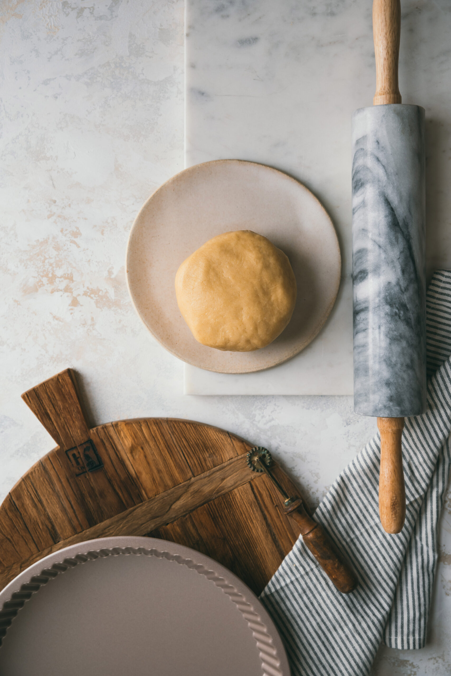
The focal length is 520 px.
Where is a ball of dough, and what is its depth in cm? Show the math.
Location: (236, 292)
Endpoints: (198, 341), (273, 245)
Apparent size = sqrt((273 - 198)^2 + (341 - 245)^2) = 122 px
Physical size ≈ 9.7 cm
Distance from the camera = focal length * physical size / apparent size = 520 * 9.7 / 122 = 41.3 cm
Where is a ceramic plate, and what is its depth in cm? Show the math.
Location: (213, 216)
Endpoints: (128, 253), (339, 255)
Apparent size = sqrt((339 - 128)^2 + (255 - 253)^2) = 211 px
Physical size ≈ 18.4 cm
Distance from the camera = focal length * physical size / apparent size = 520 * 18.4 / 211 = 45.3 cm
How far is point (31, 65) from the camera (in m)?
0.467
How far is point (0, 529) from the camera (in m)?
0.442
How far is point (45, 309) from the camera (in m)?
0.474
